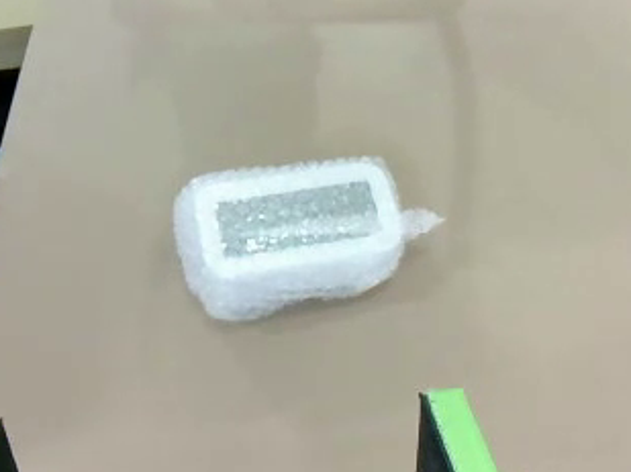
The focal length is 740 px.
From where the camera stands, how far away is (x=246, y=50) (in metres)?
0.638

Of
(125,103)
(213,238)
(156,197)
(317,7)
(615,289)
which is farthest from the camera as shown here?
(317,7)

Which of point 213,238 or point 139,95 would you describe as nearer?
point 213,238

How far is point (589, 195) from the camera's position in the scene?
0.566m

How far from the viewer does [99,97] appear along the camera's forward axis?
620 mm

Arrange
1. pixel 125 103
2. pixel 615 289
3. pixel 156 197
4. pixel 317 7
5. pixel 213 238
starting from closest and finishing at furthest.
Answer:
pixel 213 238, pixel 615 289, pixel 156 197, pixel 125 103, pixel 317 7

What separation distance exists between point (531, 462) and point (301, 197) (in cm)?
24.0

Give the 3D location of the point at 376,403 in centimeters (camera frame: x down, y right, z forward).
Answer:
(11.4, 4.3, 49.8)

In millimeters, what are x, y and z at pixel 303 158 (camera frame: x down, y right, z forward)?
(-61, -9, 587)

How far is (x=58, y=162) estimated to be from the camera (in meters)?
0.591

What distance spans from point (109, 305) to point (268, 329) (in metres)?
0.120

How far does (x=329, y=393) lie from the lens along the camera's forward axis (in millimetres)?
502

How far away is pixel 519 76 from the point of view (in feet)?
2.029

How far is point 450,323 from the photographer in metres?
0.523

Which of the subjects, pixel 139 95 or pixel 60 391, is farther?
pixel 139 95

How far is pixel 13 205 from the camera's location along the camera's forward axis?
0.573 metres

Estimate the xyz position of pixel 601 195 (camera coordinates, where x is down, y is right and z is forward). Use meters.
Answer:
(-0.031, 0.230, 0.566)

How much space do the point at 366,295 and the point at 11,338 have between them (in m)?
0.267

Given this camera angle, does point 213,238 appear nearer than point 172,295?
Yes

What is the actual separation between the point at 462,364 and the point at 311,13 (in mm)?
342

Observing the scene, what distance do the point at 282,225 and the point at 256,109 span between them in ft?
0.516

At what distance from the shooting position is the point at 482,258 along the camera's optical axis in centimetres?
54.5

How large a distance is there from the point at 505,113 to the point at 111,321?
1.170ft
